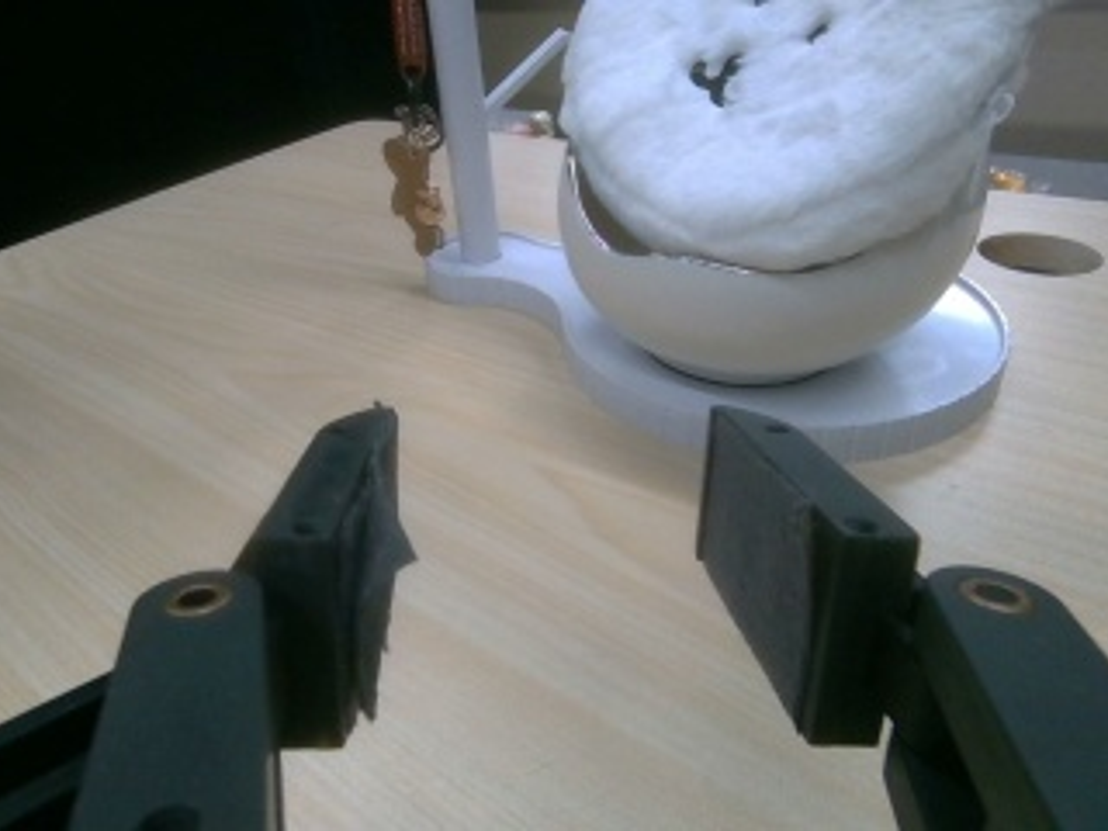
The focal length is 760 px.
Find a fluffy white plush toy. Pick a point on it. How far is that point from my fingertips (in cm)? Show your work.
Where the fingertips would meet: at (542, 459), depth: about 11.2 cm
Fluffy white plush toy: at (777, 122), depth: about 20.5 cm
Forward = object depth - fingertip depth = 20.5 - 11.2 = 9.3 cm
Right of the fingertips: about 7.2 cm
Down from the fingertips: about -8.7 cm
Total distance = sqrt(forward^2 + right^2 + down^2) = sqrt(9.3^2 + 7.2^2 + (-8.7)^2) = 14.6 cm
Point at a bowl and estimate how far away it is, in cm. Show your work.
Position in the image: (735, 323)
Opposite edges: (570, 264), (954, 277)
Span in pixels = sqrt((954 - 570)^2 + (277 - 264)^2) = 384 px
Physical span: about 11.6 cm
Distance from the camera = focal length * physical span / span in pixels = 760 * 11.6 / 384 = 23.0 cm
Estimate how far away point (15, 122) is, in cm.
72.2
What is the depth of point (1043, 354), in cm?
28.4
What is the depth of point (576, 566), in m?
0.22
